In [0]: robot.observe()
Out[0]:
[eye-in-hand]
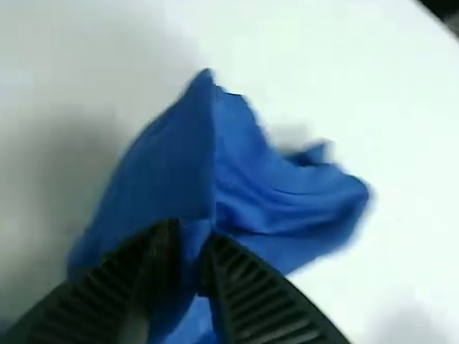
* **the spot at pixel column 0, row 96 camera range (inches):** 11.2
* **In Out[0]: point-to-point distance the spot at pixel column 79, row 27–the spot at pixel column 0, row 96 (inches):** 2.6
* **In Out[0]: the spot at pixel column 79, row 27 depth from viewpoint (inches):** 11.8
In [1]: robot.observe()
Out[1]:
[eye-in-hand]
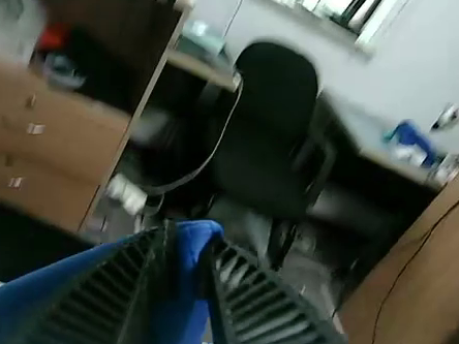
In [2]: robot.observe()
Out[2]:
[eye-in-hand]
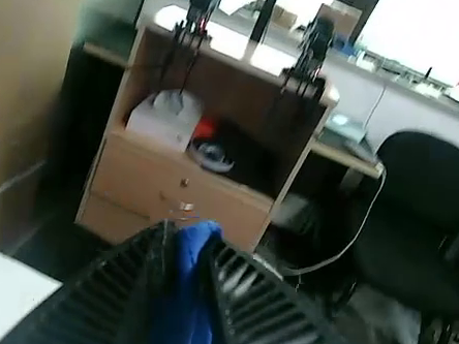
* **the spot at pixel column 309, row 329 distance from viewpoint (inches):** 3.6
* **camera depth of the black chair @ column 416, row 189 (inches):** 78.1
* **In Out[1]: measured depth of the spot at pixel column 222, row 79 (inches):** 64.4
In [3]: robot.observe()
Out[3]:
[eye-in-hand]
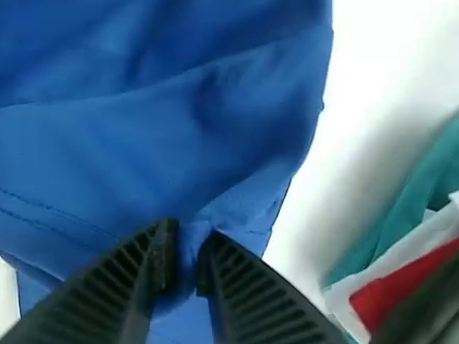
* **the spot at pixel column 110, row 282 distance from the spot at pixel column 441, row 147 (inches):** 7.3
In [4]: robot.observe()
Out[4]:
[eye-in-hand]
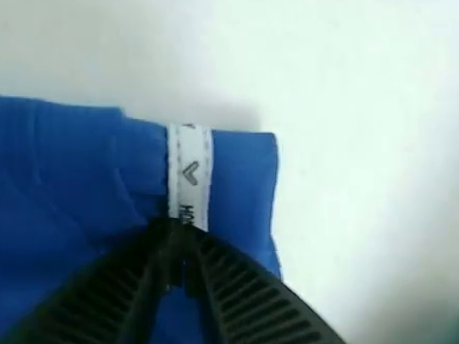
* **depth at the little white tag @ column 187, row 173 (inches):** 4.6
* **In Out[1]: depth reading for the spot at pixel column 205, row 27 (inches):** 82.9
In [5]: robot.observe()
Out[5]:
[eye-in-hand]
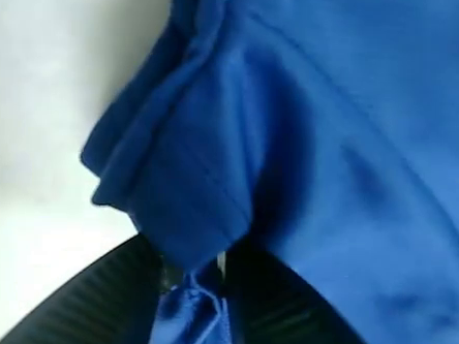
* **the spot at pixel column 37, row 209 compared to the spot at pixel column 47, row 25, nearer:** spot at pixel column 47, row 25
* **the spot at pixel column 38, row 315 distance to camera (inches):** 3.6
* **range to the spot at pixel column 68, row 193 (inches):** 4.4
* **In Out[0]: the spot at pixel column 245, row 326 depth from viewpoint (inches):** 3.7
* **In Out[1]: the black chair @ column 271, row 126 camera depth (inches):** 81.4
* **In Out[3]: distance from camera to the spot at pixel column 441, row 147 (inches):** 9.2
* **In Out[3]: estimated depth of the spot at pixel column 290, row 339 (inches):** 3.5
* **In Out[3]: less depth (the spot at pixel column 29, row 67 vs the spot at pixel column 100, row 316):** spot at pixel column 100, row 316
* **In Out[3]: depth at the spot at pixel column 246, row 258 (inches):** 4.7
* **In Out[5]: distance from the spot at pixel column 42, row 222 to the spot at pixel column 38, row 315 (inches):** 1.2
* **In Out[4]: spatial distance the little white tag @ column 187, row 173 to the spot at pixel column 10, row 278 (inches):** 2.0
